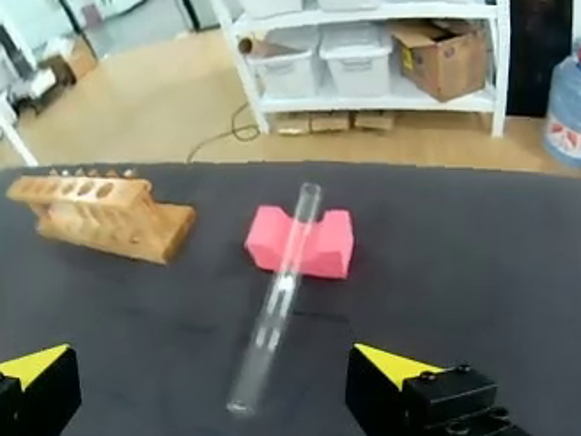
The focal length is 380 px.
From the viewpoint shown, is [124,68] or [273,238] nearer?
[273,238]

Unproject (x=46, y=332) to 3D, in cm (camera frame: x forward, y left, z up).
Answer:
(32.3, 25.3, -12.4)

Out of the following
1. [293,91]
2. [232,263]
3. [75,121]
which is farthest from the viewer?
[75,121]

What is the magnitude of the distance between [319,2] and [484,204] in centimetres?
121.6

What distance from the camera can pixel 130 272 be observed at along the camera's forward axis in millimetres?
362

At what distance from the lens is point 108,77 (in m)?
3.150

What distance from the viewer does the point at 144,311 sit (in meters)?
0.326

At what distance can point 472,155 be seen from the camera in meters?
1.435

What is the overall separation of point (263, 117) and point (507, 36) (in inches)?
47.54

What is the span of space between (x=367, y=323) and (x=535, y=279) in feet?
0.507

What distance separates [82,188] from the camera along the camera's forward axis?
13.38 inches

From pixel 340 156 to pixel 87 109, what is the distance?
7.656ft

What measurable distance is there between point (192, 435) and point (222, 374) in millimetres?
54

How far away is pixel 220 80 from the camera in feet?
7.888

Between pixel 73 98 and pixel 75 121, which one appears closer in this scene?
pixel 75 121

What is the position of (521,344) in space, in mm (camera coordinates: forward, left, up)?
(235, -181, -94)

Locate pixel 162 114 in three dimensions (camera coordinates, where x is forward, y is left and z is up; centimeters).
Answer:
(228.4, 82.3, 68.6)

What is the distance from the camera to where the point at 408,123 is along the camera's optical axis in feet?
5.406

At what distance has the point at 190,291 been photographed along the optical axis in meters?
0.332

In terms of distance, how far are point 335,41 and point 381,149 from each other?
50.5 centimetres

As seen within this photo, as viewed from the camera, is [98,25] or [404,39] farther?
[98,25]

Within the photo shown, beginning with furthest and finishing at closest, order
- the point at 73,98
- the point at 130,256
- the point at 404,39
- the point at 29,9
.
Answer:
the point at 29,9, the point at 73,98, the point at 404,39, the point at 130,256

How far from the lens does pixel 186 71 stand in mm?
2674
